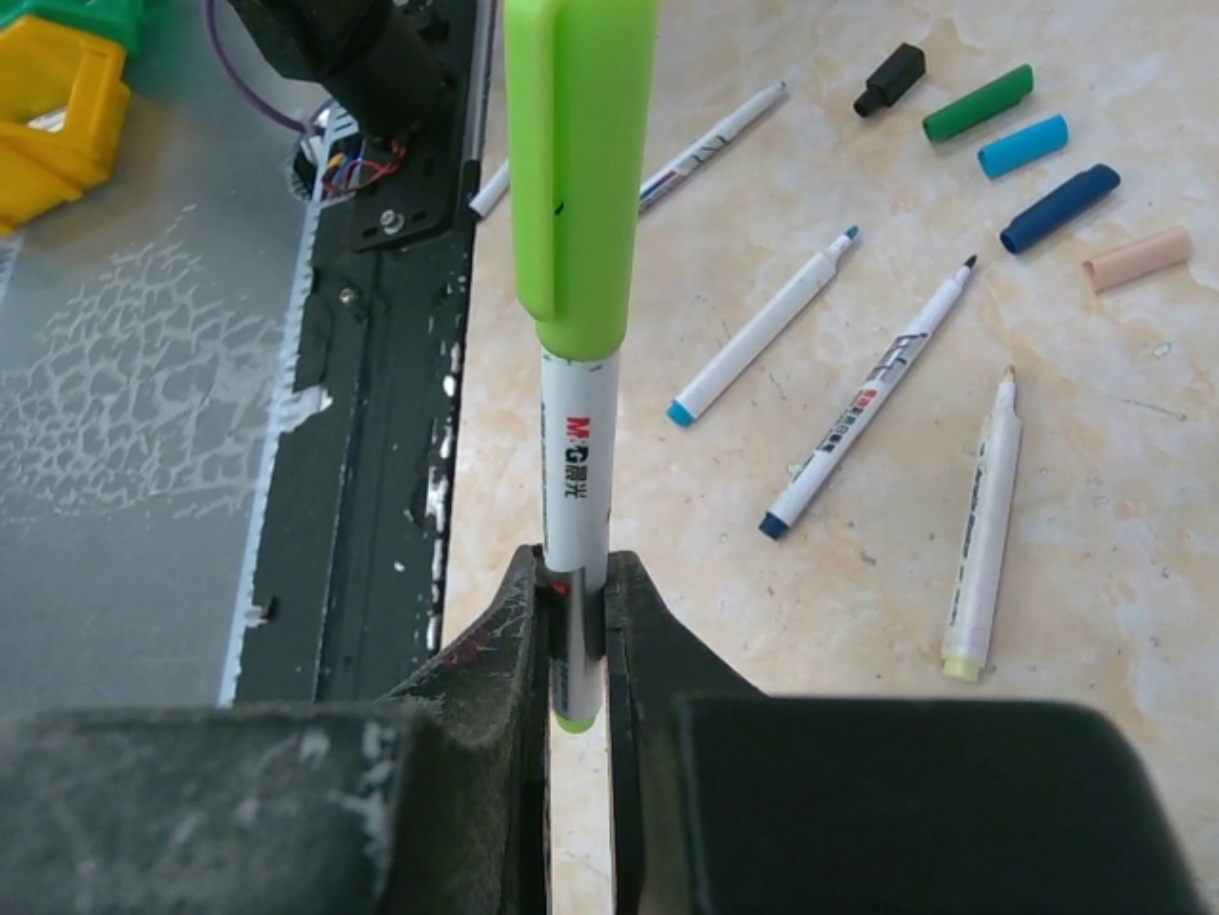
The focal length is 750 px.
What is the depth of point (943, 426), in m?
0.277
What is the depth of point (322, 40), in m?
0.377
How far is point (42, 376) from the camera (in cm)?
55.3
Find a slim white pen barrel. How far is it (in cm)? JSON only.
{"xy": [578, 389], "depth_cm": 9.2}
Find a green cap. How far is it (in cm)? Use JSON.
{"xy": [578, 56], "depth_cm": 6.2}
